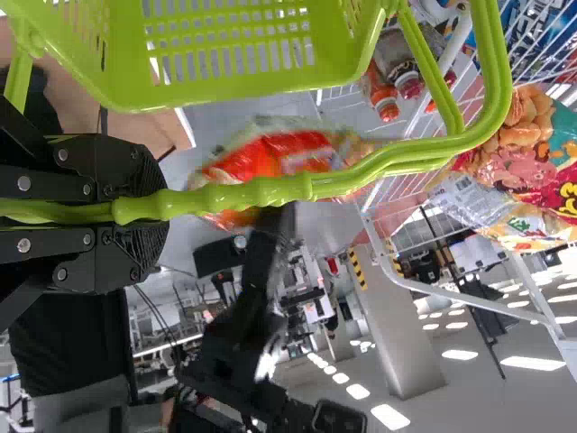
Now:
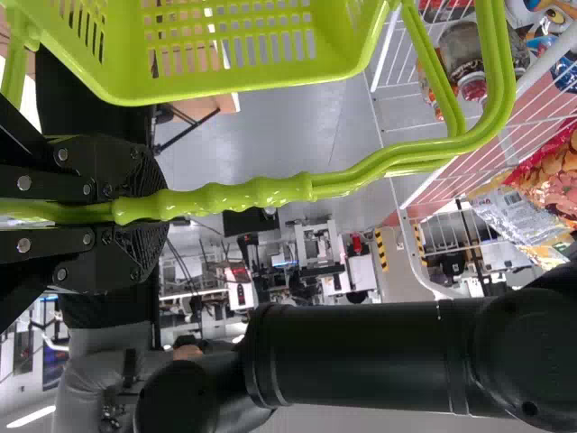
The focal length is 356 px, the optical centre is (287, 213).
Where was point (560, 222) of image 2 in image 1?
[509, 198]
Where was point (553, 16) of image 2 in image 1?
[463, 9]
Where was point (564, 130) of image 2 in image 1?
hidden
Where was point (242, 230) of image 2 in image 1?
[215, 268]
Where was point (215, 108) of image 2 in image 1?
[171, 146]
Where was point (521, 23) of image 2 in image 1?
[438, 20]
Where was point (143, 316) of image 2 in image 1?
[117, 369]
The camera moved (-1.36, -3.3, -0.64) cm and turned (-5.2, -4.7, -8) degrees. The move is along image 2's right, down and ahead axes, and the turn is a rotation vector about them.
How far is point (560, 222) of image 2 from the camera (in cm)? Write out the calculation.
In image 1: (509, 198)
Lens distortion: small
Without the rotation = (509, 198) rotated by (5.2, 4.7, 8) degrees = (555, 199)
Disparity in y = 199 - 222 = -23 px
Pixels from centre = 199 - 213 = -14 px
Depth = (focal length * move down - pixels from centre * move ahead) / disparity = (356 * (-3.3) - (-14) * (-0.64)) / (-23) = (-1174.8 - 8.96) / (-23) = -1183.76 / (-23) = 51.5 cm
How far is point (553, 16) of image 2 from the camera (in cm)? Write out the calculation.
In image 1: (463, 9)
Lens distortion: small
Without the rotation = (463, 9) rotated by (5.2, 4.7, 8) degrees = (545, -16)
Disparity in y = -16 - 16 = -32 px
Pixels from centre = -16 - 213 = -229 px
Depth = (focal length * move down - pixels from centre * move ahead) / disparity = (356 * (-3.3) - (-229) * (-0.64)) / (-32) = (-1174.8 - 146.56) / (-32) = -1321.36 / (-32) = 41.3 cm
